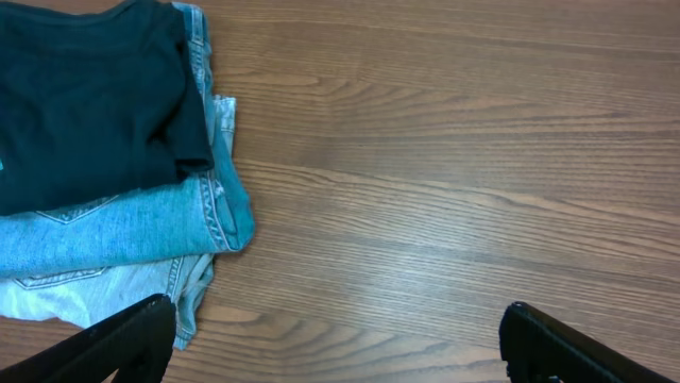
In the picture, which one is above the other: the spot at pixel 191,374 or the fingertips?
The fingertips
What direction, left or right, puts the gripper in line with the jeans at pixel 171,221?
Left!
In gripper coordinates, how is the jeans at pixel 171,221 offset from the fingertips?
14.8 cm left, then 8.3 cm down, then 18.8 cm forward
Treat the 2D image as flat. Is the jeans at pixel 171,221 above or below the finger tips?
Above
